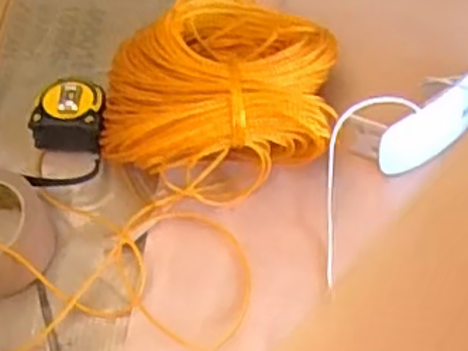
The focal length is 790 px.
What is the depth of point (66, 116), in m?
0.726
